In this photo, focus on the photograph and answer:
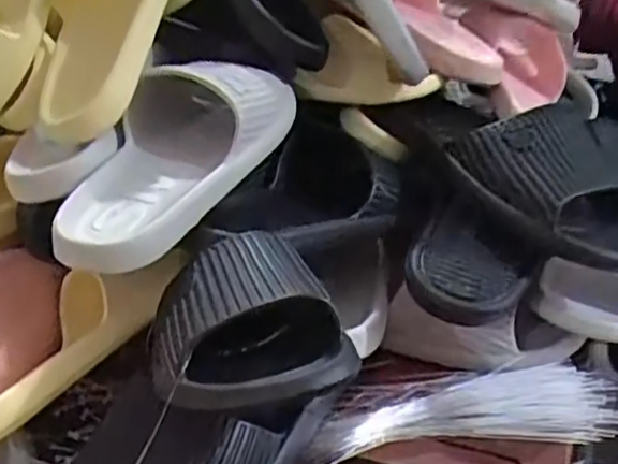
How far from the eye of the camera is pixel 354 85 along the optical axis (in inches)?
25.37

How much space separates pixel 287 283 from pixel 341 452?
14.2cm

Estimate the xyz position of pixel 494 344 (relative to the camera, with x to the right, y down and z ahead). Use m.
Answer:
(0.142, 0.086, 0.548)

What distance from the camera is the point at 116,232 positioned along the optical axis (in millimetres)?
451

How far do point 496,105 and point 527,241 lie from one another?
0.255 meters

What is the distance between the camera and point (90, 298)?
53.4 centimetres

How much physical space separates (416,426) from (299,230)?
0.157m

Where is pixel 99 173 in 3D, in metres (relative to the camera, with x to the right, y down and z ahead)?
(-0.146, -0.041, 0.487)

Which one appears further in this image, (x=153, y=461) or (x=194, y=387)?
(x=153, y=461)

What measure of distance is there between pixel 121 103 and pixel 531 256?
329 mm

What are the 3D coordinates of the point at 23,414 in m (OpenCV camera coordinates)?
(-0.196, 0.125, 0.476)

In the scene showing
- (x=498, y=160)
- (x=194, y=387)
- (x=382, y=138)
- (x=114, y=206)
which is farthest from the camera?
(x=382, y=138)

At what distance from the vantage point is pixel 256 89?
52.5cm

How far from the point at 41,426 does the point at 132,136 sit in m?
0.232

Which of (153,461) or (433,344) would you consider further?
(433,344)

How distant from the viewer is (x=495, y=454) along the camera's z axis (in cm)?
48.0

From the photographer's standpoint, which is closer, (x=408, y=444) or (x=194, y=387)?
(x=194, y=387)

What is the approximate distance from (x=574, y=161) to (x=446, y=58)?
0.578 ft

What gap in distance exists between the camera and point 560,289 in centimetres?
57.9

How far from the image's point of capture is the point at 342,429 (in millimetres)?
495

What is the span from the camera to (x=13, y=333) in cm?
55.1

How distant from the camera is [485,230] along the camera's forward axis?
0.533 metres

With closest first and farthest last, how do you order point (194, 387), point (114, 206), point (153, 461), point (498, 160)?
1. point (194, 387)
2. point (153, 461)
3. point (114, 206)
4. point (498, 160)
